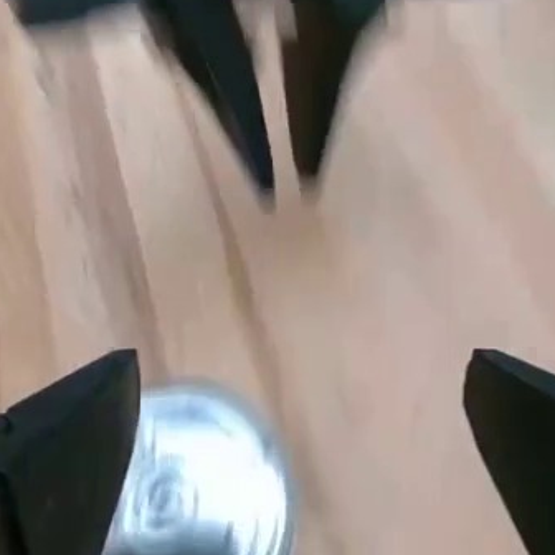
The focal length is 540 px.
(1) How far ahead, along the approach direction, is the can at <197, 483> from the gripper fingers?
1) 7.3 in
2) 2.0 in
3) 4.8 in
4) 3.1 in
Solution: 2
(2) What horizontal-and-vertical displacement aligns the gripper with the can at <197, 483>?
1) right 1.1 in, up 3.0 in
2) left 1.1 in, up 3.0 in
3) right 1.1 in, down 3.0 in
4) left 1.1 in, down 3.0 in
Solution: 4
